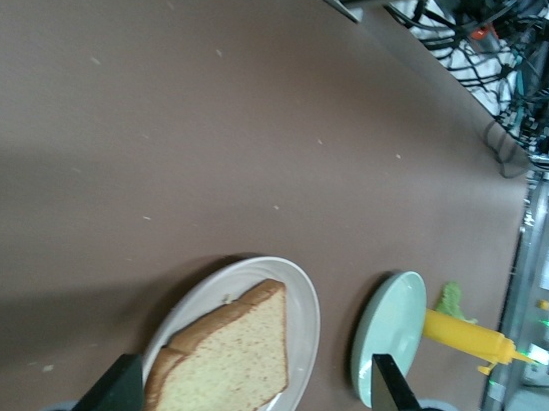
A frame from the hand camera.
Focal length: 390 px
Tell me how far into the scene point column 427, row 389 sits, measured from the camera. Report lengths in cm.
Around 78.8 cm.
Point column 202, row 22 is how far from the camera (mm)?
The depth is 258 mm.
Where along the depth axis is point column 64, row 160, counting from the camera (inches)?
About 8.3 in.
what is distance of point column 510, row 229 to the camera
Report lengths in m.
The camera is 1.150 m from point column 510, row 229.
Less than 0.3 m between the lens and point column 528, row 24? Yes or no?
no
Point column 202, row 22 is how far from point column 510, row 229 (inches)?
Approximately 46.8 in.
